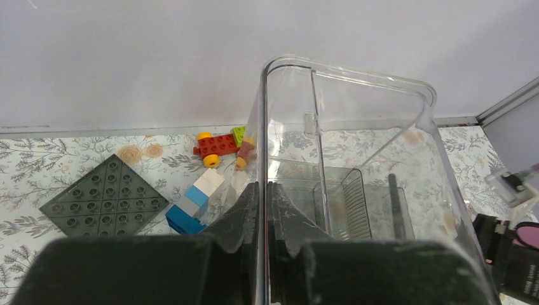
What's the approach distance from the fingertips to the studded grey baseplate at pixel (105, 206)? 12.7 cm
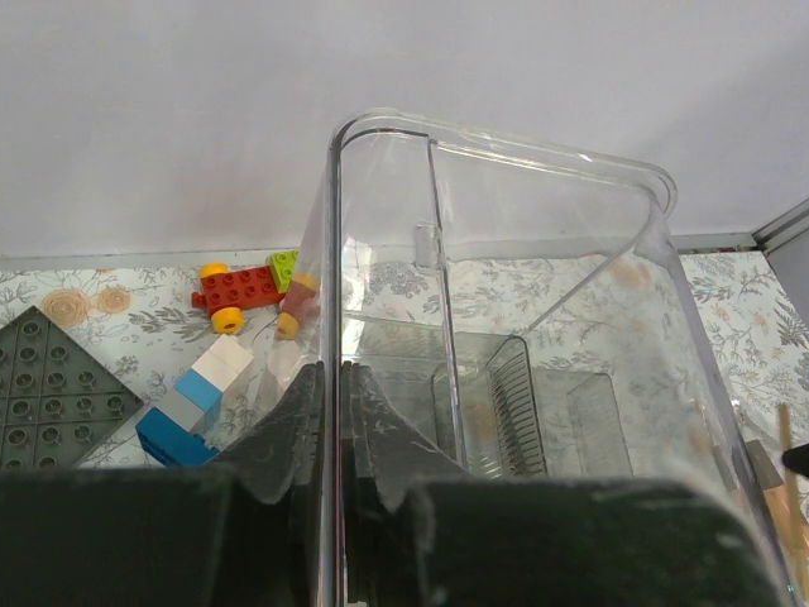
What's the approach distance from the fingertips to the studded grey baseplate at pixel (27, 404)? 13.2 cm
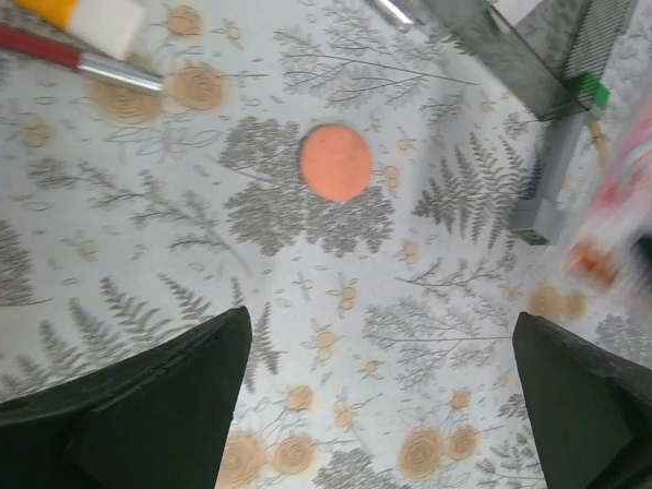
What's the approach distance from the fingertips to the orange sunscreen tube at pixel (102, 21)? 17.7 cm
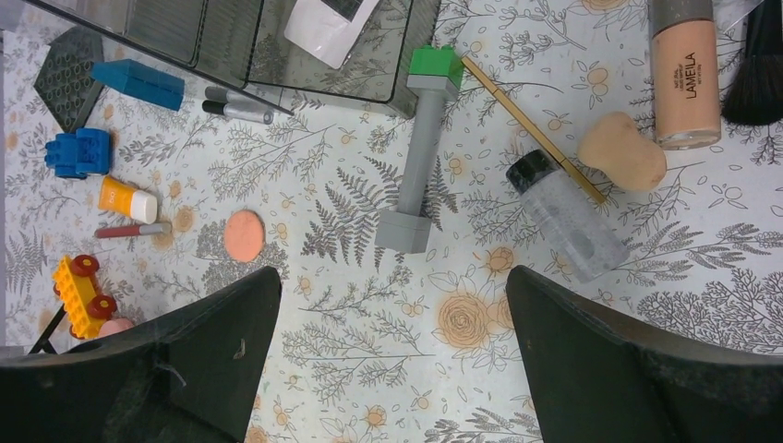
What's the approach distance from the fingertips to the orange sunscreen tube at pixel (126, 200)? 23.9 cm
